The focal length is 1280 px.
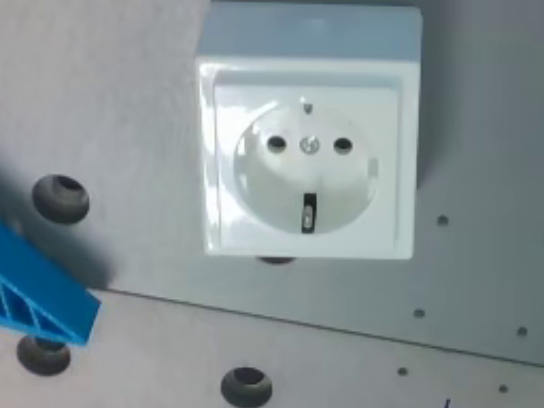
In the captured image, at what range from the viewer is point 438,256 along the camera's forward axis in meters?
0.411

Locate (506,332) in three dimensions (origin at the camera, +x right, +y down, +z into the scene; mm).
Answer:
(78, 43, 423)

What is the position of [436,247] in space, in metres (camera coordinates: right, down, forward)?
(0.053, 0.014, 0.410)

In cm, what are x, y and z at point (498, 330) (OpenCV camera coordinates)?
(7.5, 4.2, 42.2)

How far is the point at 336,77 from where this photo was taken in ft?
1.103

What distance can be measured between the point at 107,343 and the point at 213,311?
0.039 meters

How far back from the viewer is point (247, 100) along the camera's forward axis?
341mm

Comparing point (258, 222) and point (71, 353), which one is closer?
point (258, 222)

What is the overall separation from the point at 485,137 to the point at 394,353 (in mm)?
87

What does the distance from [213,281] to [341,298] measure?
4.2 centimetres

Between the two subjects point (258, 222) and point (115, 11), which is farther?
point (115, 11)

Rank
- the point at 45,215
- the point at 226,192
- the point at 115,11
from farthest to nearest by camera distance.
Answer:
the point at 45,215 > the point at 115,11 > the point at 226,192

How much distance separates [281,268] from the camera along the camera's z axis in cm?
41.9

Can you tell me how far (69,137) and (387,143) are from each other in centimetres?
11.1

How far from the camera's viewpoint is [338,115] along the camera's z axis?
0.344 m

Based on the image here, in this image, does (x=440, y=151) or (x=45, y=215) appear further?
(x=45, y=215)

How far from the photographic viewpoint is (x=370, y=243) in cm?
35.6

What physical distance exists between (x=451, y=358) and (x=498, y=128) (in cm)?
8.7

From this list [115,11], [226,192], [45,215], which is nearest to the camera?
[226,192]

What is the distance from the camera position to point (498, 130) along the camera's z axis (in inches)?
15.26

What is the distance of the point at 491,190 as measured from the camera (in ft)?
1.304

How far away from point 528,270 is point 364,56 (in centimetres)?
11.1

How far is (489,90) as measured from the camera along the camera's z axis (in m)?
0.382
